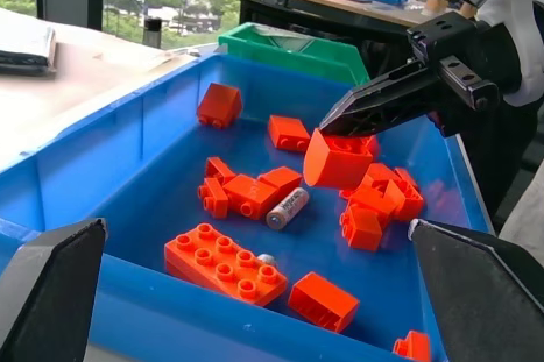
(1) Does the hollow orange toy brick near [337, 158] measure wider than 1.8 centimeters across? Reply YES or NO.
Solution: YES
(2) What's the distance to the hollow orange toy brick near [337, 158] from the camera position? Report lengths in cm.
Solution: approximately 28.9 centimeters
